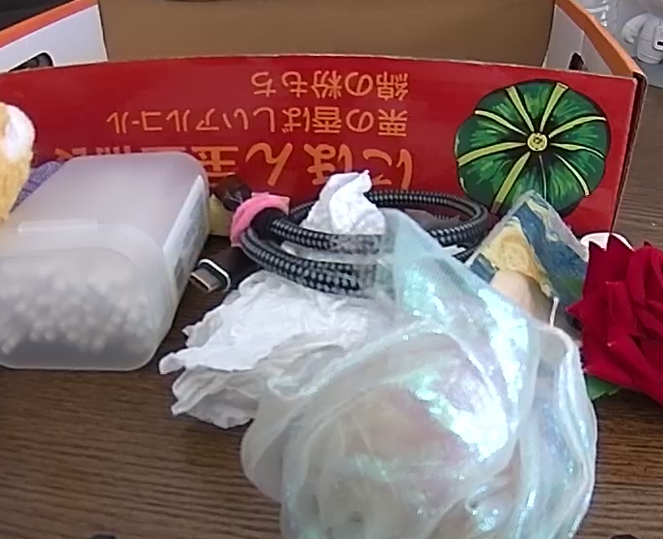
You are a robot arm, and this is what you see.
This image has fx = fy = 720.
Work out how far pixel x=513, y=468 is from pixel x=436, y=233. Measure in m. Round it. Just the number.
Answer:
0.11
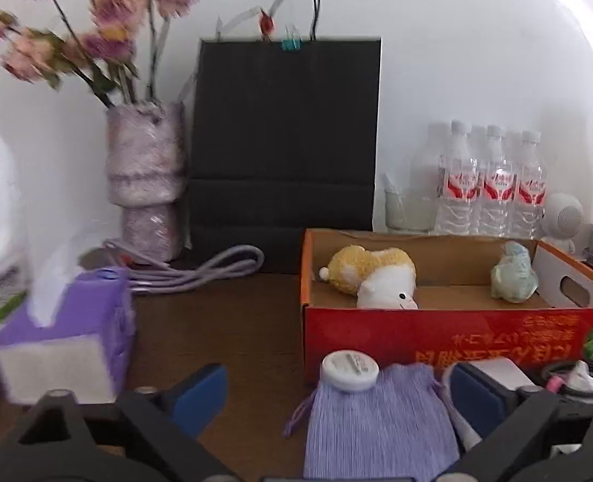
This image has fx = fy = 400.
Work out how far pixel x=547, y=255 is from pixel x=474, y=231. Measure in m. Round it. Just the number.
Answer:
0.15
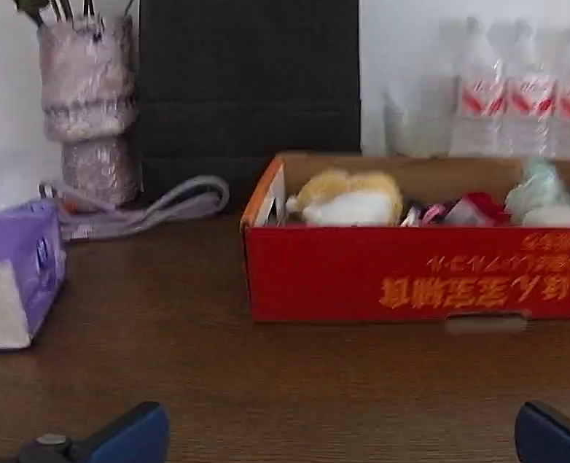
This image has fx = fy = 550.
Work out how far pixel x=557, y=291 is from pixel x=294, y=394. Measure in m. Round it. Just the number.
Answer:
0.19
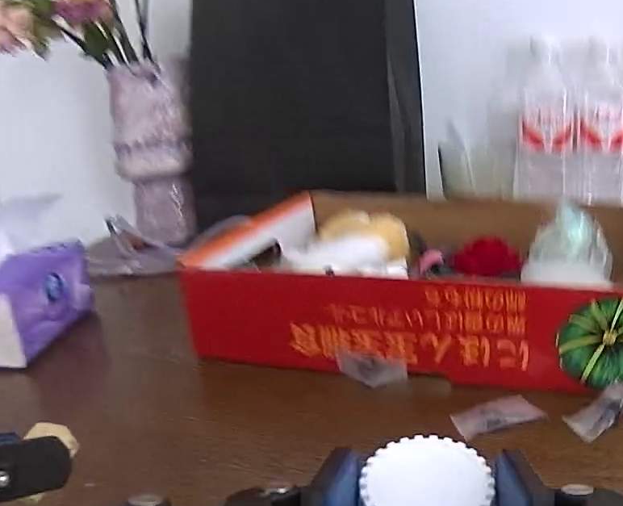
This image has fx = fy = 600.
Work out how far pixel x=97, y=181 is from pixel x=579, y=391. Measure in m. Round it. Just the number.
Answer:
0.81
